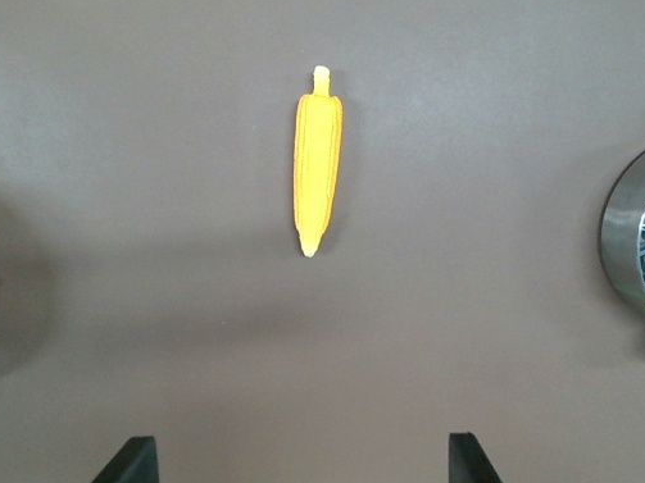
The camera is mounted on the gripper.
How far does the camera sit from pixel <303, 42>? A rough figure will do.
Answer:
57 cm.
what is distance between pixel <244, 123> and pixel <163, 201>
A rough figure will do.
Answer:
14 cm.
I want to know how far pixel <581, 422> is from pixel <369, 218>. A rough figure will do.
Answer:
39 cm.
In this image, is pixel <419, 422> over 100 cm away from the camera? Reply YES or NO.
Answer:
NO.
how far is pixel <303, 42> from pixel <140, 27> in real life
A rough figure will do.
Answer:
18 cm.
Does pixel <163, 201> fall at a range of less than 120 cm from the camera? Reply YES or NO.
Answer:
YES.
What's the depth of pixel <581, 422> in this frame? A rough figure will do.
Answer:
63 cm.
